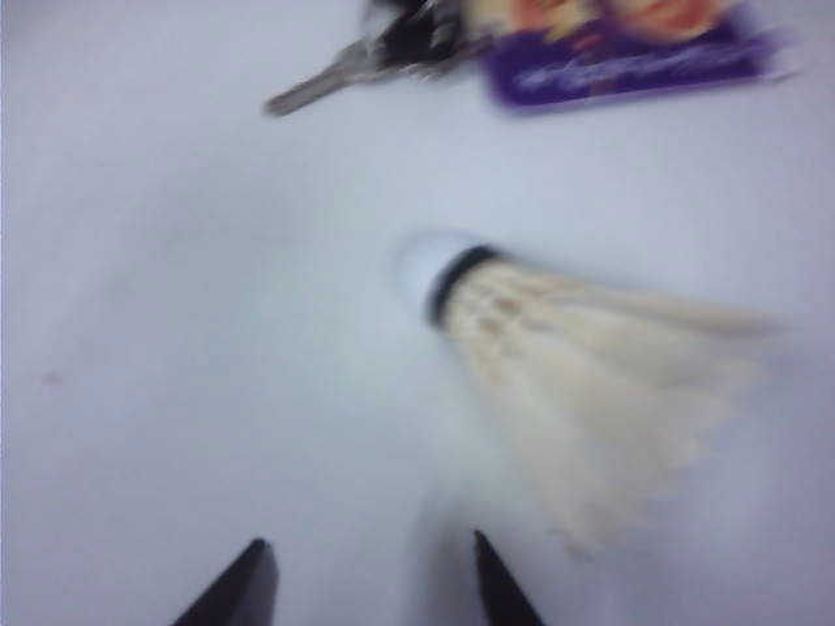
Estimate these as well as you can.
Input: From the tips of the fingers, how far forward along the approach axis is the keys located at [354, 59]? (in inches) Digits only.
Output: 6.3
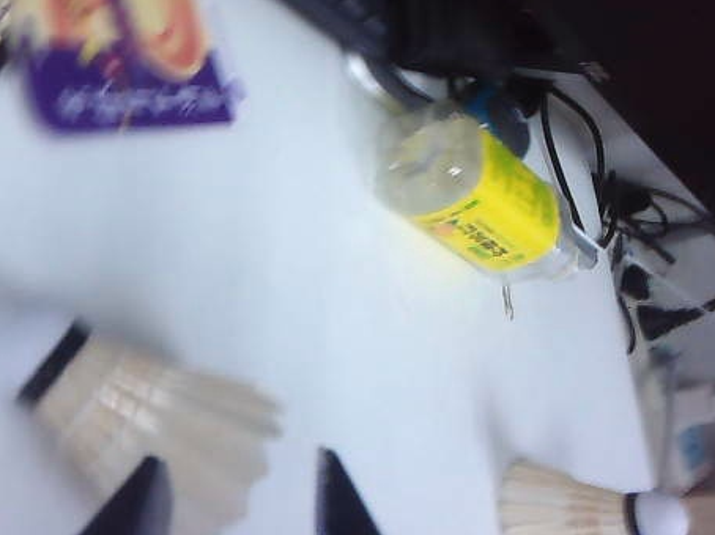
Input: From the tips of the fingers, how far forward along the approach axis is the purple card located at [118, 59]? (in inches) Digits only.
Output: 7.8
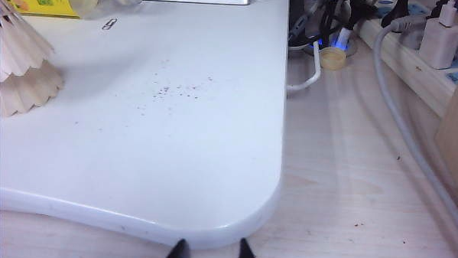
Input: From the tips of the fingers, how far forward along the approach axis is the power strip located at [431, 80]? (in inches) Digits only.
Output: 9.9
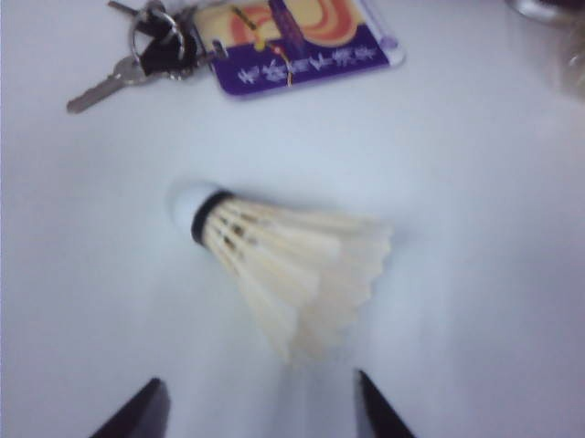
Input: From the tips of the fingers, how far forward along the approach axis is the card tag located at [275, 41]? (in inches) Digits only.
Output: 7.4
